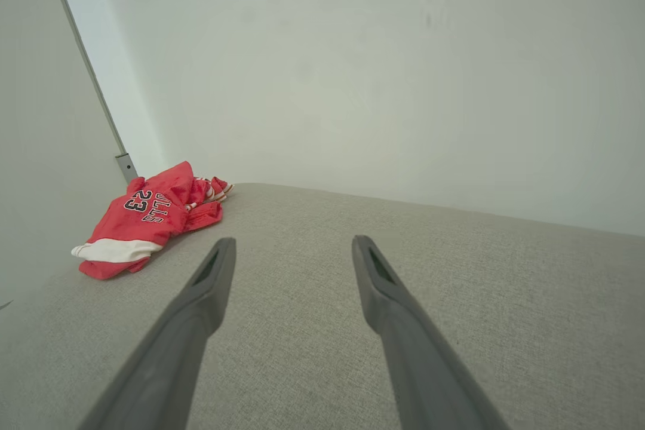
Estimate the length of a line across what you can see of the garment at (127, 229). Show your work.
Actual size ≈ 20.5 cm
Opposite edges: (83, 257), (207, 181)
Apparent size = sqrt((207 - 83)^2 + (257 - 181)^2) = 145 px
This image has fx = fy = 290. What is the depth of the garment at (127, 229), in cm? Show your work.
Depth = focal length * actual size / apparent size = 290 * 20.5 / 145 = 41.0 cm
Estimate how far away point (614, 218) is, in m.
0.418
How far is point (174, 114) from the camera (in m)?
0.954
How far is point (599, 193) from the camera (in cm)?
41.8
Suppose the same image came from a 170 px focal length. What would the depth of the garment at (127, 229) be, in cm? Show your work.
Depth = focal length * actual size / apparent size = 170 * 20.5 / 145 = 24.0 cm
